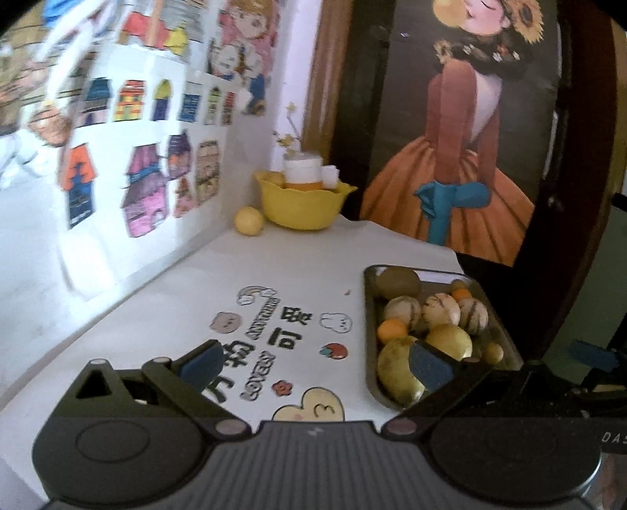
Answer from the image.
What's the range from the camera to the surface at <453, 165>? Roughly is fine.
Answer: Depth: 31 in.
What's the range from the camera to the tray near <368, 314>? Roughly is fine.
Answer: Depth: 14 in.
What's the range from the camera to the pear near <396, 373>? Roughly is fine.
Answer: Depth: 9 in.
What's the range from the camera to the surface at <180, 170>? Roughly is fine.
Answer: Depth: 14 in.
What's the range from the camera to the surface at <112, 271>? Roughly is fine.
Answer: Depth: 10 in.
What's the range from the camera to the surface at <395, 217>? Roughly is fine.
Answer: Depth: 36 in.
